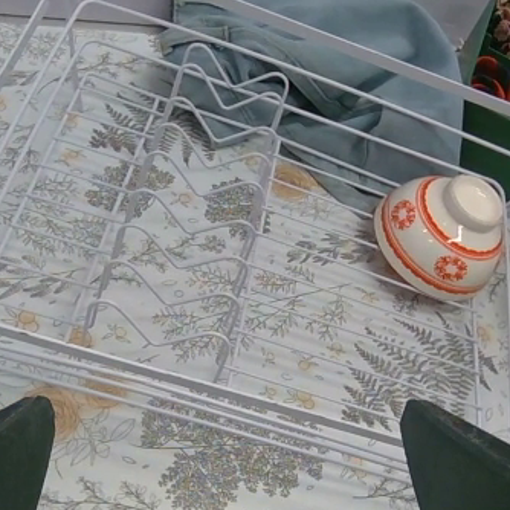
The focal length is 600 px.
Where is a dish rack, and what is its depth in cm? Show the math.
Pixel: (177, 258)
Edges: (200, 423), (317, 30)
Apparent span = √((317 - 200)² + (423 - 30)²) = 410 px
True span ≈ 30.1 cm
Depth = focal length × true span / apparent span = 600 × 30.1 / 410 = 44.0 cm
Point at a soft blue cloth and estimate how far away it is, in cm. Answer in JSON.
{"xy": [347, 8], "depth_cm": 53.0}
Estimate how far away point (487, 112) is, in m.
0.510
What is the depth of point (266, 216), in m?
0.502
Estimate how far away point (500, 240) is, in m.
0.475
